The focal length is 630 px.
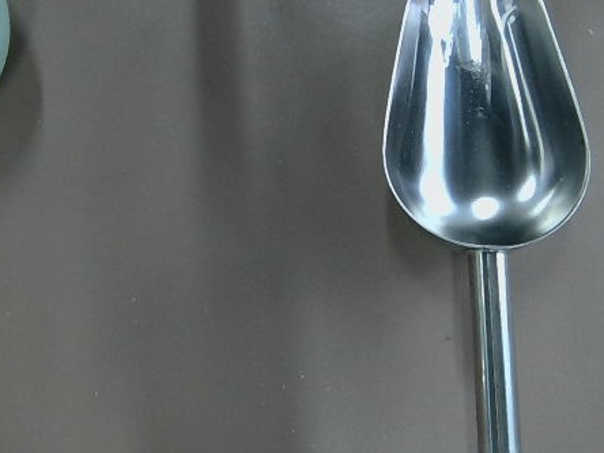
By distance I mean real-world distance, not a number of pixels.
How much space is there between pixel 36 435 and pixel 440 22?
31.2 cm

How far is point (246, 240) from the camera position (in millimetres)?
346

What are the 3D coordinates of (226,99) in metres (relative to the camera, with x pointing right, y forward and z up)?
(-0.042, 0.352, 0.071)

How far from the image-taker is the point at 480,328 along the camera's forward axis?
0.948 ft

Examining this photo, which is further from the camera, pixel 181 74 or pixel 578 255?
pixel 181 74

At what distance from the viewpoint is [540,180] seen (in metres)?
0.31

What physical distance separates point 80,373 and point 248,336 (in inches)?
3.71

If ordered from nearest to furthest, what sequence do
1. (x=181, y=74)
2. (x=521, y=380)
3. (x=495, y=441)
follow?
(x=495, y=441) < (x=521, y=380) < (x=181, y=74)

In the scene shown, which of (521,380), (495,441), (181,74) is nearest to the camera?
(495,441)

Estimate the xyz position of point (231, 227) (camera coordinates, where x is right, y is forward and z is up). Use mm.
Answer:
(-39, 347, -1)

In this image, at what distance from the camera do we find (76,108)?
35.8cm

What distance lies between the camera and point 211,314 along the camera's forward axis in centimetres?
34.4

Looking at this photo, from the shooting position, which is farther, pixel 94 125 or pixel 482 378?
pixel 94 125

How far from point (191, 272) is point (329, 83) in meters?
0.13

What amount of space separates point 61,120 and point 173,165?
0.230ft

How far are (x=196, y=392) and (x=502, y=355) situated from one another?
16.1 centimetres

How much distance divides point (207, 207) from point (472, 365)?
166 mm

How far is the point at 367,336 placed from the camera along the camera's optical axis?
13.28 inches

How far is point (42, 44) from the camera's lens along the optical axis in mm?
362

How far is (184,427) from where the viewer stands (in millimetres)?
341

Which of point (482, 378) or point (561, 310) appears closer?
point (482, 378)

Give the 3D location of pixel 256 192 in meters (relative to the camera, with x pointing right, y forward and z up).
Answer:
(-0.025, 0.347, 0.019)

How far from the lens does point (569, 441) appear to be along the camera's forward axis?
32.6 cm
